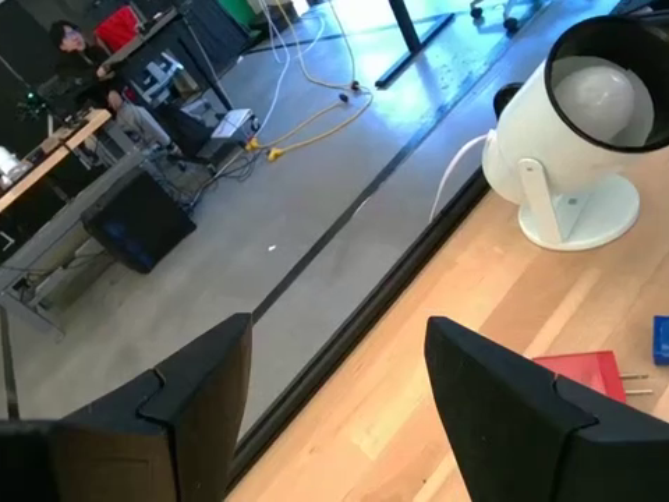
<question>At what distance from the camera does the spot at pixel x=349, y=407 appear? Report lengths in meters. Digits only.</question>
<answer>0.442</answer>
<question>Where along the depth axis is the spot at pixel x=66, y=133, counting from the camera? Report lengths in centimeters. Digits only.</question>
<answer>255.9</answer>
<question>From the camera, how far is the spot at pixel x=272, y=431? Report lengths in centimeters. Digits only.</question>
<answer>45.5</answer>
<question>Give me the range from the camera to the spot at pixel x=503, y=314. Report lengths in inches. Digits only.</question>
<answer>17.2</answer>
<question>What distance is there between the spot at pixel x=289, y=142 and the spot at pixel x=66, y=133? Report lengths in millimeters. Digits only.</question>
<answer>1368</answer>
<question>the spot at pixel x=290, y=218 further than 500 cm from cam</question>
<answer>Nope</answer>
